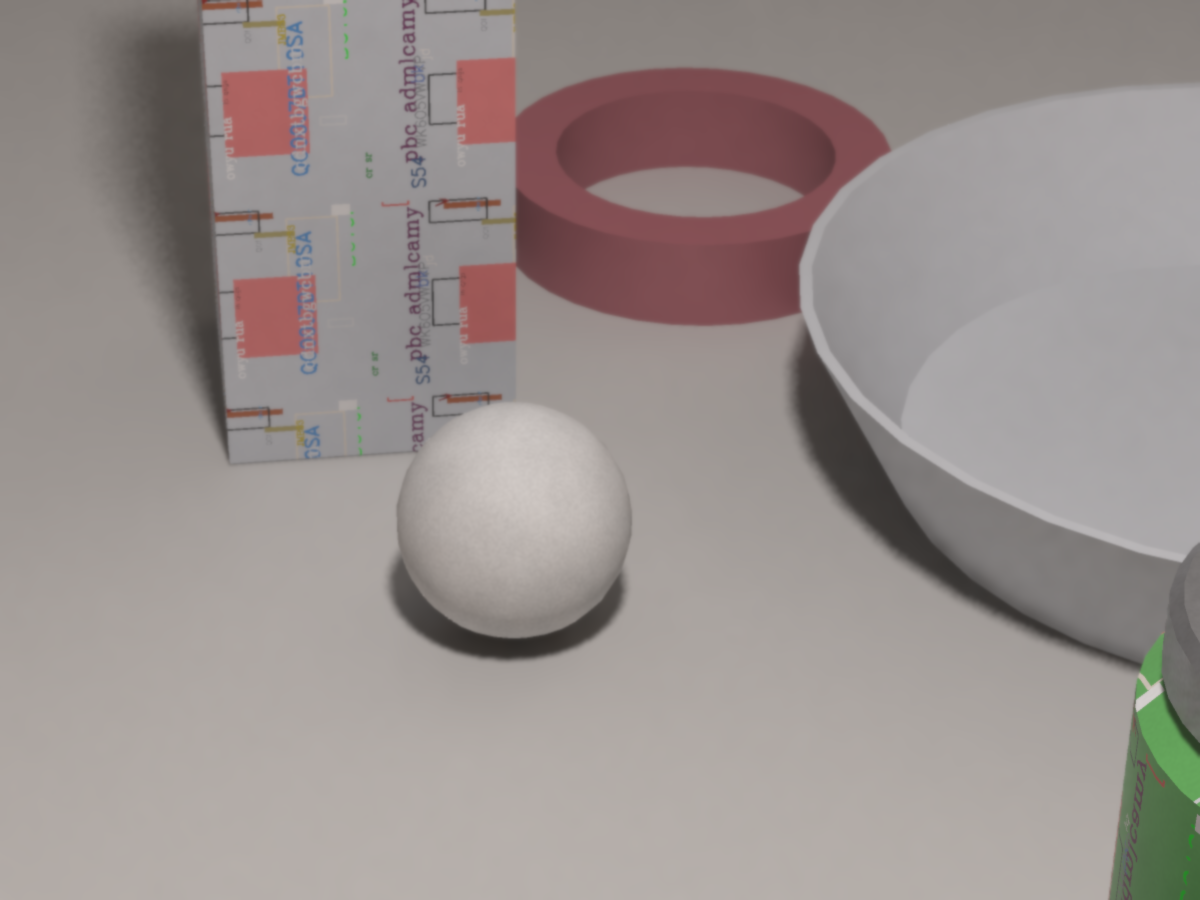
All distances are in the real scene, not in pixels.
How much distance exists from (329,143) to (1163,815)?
303 mm

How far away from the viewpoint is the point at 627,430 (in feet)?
2.494

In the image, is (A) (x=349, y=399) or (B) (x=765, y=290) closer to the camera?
(A) (x=349, y=399)

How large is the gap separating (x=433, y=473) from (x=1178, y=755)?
0.235 meters

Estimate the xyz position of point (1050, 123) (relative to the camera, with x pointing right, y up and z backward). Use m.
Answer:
(0.119, 0.087, -0.817)

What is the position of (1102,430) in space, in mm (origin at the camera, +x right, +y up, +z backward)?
(123, 5, -755)

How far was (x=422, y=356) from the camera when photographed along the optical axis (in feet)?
2.414

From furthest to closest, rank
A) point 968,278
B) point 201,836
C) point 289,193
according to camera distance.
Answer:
point 968,278 → point 289,193 → point 201,836

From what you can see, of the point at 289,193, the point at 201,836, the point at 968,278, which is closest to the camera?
the point at 201,836

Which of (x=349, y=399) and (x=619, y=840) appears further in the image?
(x=349, y=399)

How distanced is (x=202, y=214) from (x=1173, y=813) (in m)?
0.451

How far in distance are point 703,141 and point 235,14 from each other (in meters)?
0.224

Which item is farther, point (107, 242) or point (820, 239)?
point (107, 242)

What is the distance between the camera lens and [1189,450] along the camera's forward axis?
2.454ft

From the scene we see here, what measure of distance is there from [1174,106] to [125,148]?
297mm

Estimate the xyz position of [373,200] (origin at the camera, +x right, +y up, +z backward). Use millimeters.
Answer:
(-52, 58, -712)

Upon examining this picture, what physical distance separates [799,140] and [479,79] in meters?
0.182

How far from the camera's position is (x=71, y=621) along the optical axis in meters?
0.689

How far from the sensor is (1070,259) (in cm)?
81.9

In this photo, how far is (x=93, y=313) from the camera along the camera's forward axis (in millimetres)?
806

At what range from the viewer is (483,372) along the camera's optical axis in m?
0.741

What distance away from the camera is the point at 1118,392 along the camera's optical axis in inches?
30.34

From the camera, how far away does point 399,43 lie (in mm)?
692
